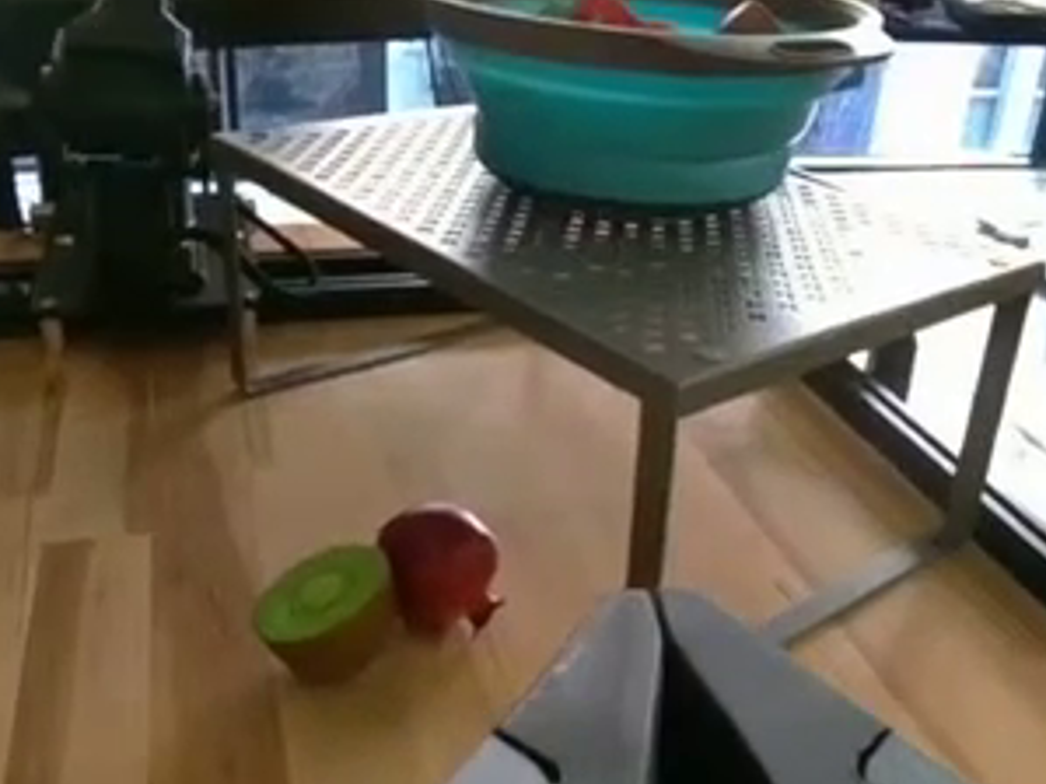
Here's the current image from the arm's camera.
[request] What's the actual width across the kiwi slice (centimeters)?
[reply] 5.0 cm.
